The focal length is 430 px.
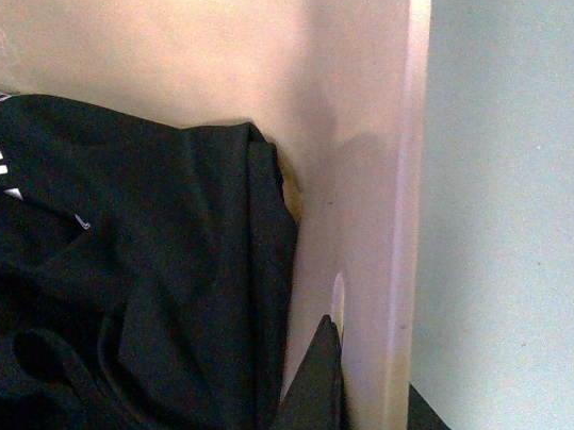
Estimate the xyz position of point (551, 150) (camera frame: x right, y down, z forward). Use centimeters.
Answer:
(21.0, -5.1, 33.3)

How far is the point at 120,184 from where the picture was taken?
0.208m

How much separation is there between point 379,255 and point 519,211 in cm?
30.0

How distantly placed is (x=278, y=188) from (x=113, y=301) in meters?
0.103

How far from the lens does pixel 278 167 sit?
0.208 meters

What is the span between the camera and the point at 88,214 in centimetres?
21.7

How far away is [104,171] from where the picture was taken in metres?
0.209

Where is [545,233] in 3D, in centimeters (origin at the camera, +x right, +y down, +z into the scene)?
(19.8, 1.4, 31.8)

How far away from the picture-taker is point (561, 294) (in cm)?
31.0

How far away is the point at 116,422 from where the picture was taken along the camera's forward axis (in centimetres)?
19.7

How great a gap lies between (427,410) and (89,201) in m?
0.195

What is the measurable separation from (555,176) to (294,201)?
24.0 centimetres

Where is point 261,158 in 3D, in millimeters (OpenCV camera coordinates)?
(-12, -27, 205)

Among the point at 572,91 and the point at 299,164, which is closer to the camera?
the point at 299,164

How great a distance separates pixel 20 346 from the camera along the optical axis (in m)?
0.201

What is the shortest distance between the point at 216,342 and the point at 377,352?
137mm

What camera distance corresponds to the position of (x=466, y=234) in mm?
316

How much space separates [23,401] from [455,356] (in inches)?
10.53

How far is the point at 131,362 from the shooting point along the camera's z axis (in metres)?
0.194

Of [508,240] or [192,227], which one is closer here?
[192,227]

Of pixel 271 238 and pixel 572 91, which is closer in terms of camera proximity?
pixel 271 238
